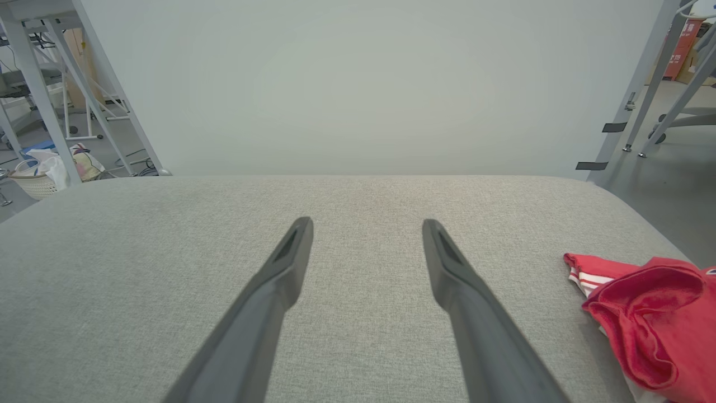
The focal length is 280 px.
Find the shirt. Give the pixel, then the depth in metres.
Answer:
(649, 313), 0.207 metres

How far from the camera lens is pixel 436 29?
0.516 meters

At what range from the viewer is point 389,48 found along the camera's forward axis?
0.548 metres

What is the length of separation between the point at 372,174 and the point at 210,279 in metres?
0.494

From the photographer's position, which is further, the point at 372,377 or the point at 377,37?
the point at 377,37

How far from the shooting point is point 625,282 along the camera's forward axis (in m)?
0.217

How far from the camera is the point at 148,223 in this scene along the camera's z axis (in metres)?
0.394

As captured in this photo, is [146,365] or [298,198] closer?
[146,365]

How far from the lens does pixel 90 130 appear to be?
80.62 inches

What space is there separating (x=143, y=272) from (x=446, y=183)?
1.426 feet

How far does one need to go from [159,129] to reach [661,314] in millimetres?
1011

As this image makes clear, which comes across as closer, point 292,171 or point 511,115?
point 511,115

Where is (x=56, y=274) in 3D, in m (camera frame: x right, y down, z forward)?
(-0.374, 0.092, 0.324)

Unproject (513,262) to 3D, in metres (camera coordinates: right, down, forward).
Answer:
(0.170, 0.068, 0.296)

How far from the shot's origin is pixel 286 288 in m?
0.080

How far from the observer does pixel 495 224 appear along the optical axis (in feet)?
1.149

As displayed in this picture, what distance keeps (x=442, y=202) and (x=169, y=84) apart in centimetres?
71.5

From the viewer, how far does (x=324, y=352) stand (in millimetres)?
230
